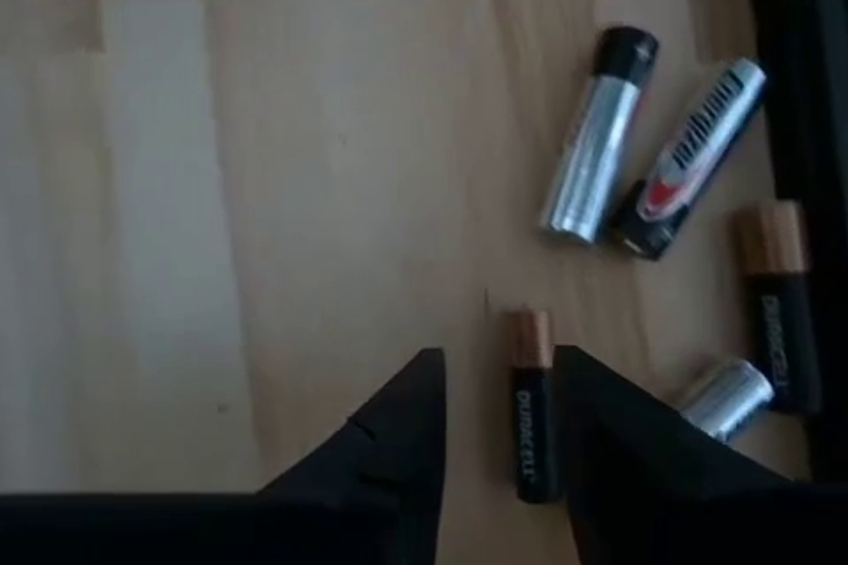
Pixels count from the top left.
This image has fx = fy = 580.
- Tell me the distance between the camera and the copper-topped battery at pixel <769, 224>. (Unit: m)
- Depth: 0.131 m.
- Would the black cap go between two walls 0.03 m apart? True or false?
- True.
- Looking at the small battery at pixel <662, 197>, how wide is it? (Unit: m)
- Somewhere near 0.012 m.
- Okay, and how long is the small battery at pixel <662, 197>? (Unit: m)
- 0.050 m or so.
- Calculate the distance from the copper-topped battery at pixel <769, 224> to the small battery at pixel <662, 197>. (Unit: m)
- It comes to 0.027 m.
